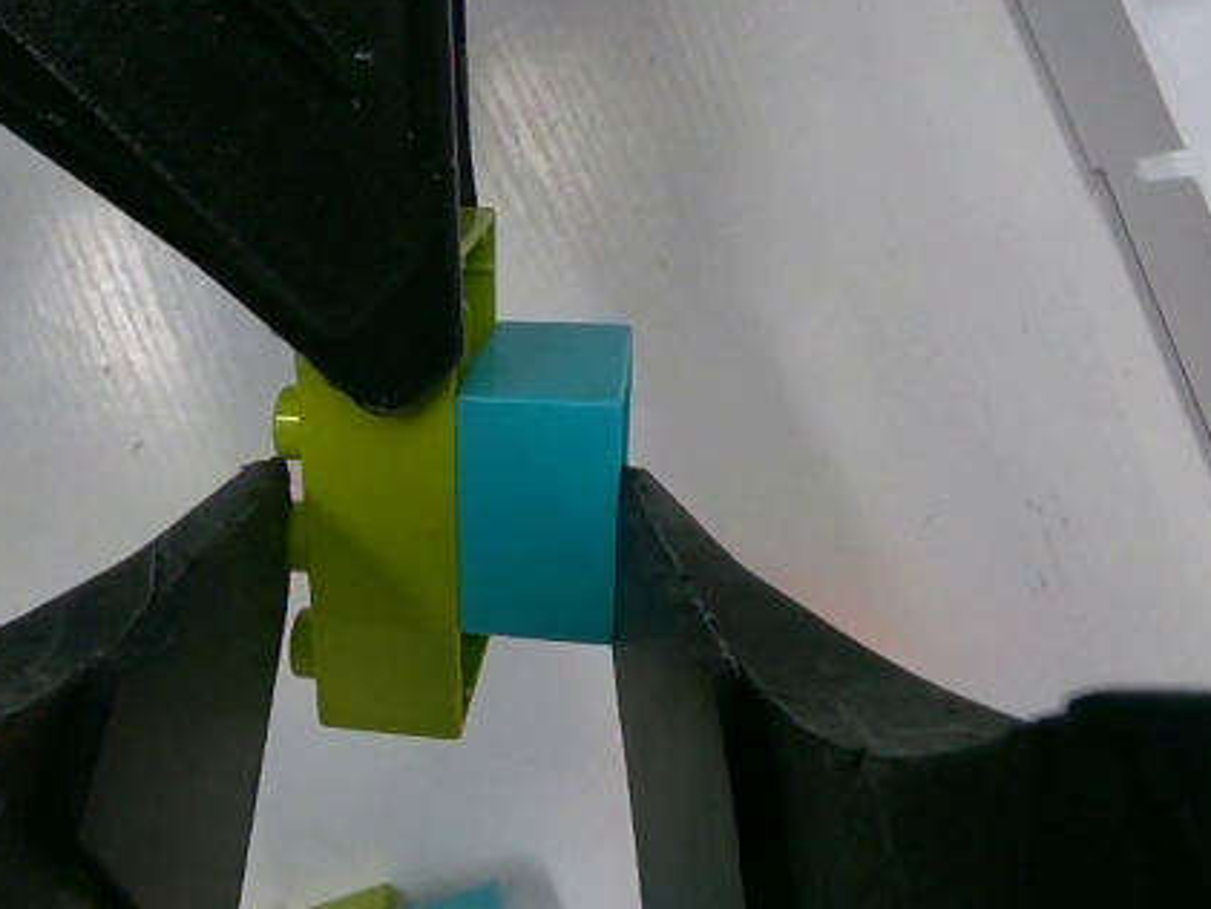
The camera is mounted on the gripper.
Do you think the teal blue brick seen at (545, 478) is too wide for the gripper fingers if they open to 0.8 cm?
yes
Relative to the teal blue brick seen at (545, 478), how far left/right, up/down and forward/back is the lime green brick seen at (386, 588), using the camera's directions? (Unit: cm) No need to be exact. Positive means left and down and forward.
2, 1, 1
